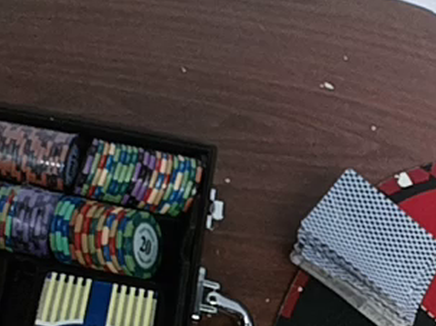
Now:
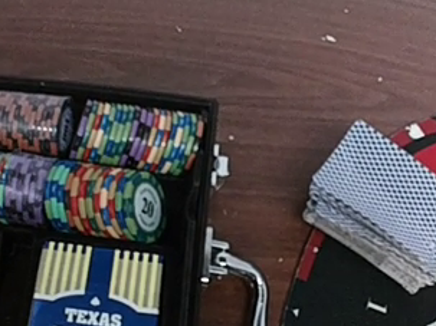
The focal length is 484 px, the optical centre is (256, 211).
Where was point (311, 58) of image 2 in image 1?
[308, 104]
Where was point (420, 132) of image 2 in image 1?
[409, 181]
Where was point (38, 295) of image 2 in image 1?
[39, 321]
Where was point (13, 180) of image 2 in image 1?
[21, 212]
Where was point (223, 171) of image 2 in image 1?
[218, 215]
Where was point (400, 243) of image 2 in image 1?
[380, 288]
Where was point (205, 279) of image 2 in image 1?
[195, 316]
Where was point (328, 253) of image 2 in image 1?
[311, 293]
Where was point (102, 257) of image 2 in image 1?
[101, 290]
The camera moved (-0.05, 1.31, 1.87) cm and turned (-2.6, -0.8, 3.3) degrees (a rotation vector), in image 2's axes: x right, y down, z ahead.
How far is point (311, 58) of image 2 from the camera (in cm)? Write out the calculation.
Match in image 1: (308, 104)
Lens distortion: too large to triangulate
Estimated depth ≈ 37.7 cm
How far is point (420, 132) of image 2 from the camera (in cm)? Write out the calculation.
Match in image 1: (409, 181)
Lens distortion: too large to triangulate
Estimated depth ≈ 36.1 cm
